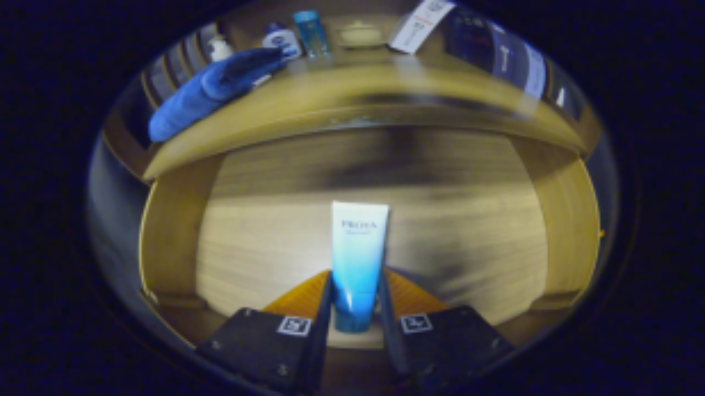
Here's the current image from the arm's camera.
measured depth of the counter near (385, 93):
92 millimeters
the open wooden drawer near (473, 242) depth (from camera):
162 millimeters
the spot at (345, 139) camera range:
233 millimeters
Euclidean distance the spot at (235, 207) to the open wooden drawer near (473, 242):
296 millimeters
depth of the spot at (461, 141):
217 millimeters
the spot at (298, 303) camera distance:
85 millimeters
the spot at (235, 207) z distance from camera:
204 millimeters
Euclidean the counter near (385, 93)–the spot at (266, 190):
188 millimeters
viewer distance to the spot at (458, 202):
182 millimeters
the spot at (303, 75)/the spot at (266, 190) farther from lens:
The spot at (266, 190)
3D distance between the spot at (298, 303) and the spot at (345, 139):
224 millimeters
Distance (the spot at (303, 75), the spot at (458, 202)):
230 millimeters
